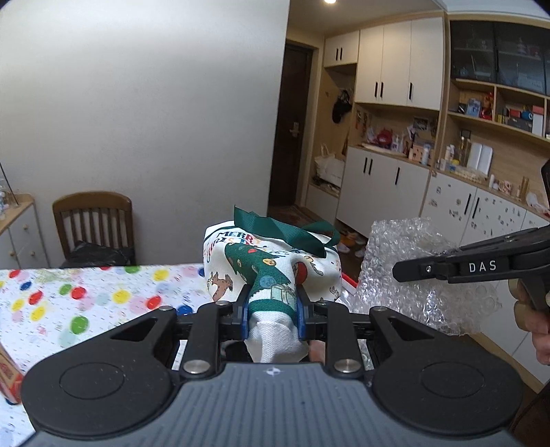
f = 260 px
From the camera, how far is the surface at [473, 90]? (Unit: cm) Approx. 133 cm
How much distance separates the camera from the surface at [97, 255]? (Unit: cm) Approx. 100 cm
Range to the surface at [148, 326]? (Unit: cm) Approx. 8 cm
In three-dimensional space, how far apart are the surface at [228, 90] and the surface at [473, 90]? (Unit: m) Approx. 1.85 m
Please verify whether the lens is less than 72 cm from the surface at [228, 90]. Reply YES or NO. NO
